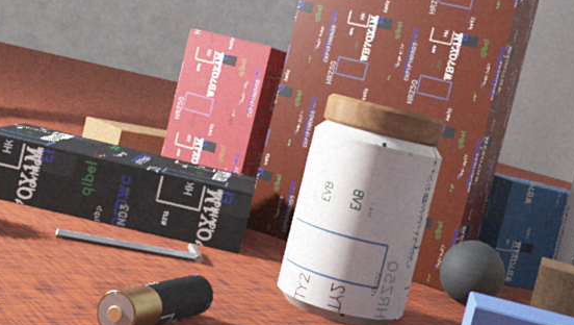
* **farthest of the box @ (113, 184) and point (420, 179):** The box @ (113, 184)
* **the jar @ (361, 213) depth from viewpoint:** 46.6 cm
* **camera range to point (136, 296):** 37.0 cm
* **closer: point (379, 211) or point (268, 266):** Point (379, 211)
